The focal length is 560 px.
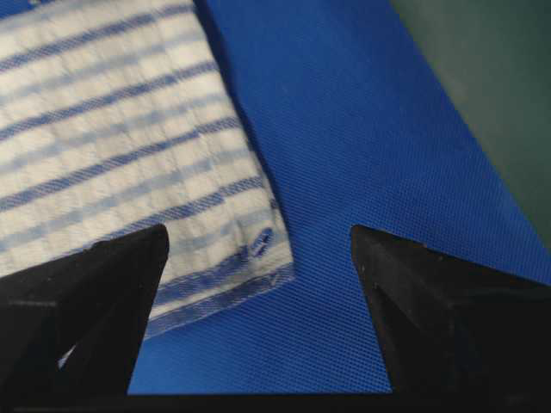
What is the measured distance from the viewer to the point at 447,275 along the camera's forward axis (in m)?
0.10

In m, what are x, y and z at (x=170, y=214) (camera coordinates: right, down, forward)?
(-0.038, 0.000, 0.209)

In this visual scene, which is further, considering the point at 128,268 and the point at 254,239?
the point at 254,239

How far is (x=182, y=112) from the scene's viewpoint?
223 millimetres

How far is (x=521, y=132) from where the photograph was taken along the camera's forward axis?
251 millimetres

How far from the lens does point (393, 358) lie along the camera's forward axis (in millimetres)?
133

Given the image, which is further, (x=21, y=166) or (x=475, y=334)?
(x=21, y=166)

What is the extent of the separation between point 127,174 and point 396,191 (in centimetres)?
10.8

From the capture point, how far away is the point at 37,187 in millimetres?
203

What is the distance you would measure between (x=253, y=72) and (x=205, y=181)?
56 mm

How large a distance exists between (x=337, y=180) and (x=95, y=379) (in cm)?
13.8

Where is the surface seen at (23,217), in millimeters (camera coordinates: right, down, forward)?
(-88, 1, 199)

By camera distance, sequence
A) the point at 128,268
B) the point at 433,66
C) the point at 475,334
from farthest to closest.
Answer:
the point at 433,66 > the point at 128,268 > the point at 475,334

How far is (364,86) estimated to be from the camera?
245 mm

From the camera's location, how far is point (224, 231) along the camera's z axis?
0.21 metres

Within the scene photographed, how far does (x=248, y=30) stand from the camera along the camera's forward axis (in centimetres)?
24.4

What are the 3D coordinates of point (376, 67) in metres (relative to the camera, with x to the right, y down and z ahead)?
(0.047, -0.066, 0.250)

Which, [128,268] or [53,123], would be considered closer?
[128,268]

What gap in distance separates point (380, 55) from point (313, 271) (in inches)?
4.18

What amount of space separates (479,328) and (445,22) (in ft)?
0.71

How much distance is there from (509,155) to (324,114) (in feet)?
0.28

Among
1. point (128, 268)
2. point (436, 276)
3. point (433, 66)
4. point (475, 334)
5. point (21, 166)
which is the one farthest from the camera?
point (433, 66)

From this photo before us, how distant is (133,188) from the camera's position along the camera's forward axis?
20.9 centimetres
